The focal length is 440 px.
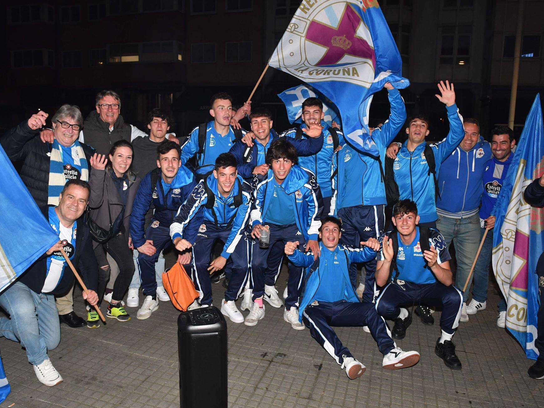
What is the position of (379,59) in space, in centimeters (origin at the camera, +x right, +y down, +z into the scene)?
(135, -183, 559)

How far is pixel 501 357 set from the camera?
15.4 feet

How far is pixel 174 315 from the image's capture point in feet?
18.3

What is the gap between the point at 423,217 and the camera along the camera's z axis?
547 cm

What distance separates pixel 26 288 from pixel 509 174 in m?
5.33

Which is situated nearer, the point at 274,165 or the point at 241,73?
the point at 274,165

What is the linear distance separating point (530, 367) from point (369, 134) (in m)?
3.02

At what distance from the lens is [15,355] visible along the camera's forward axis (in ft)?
14.8

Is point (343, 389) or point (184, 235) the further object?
point (184, 235)

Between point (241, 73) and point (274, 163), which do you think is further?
point (241, 73)

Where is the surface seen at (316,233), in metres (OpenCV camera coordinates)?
(0.53, 0.36, 5.31)

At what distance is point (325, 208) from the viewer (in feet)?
20.0

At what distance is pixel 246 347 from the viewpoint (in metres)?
4.76

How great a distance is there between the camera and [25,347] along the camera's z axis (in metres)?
4.12

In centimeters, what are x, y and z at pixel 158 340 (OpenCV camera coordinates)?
(-126, 151, 487)

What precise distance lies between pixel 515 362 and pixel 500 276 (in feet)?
3.08

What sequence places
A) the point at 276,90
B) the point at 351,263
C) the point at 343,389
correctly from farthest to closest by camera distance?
1. the point at 276,90
2. the point at 351,263
3. the point at 343,389

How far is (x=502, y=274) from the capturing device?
506 cm

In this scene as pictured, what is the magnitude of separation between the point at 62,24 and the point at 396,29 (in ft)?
73.5

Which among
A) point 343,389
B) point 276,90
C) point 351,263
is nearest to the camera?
point 343,389

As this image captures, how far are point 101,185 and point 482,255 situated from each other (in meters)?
4.86

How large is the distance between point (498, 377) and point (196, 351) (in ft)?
9.95

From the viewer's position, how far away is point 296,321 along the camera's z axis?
17.3ft
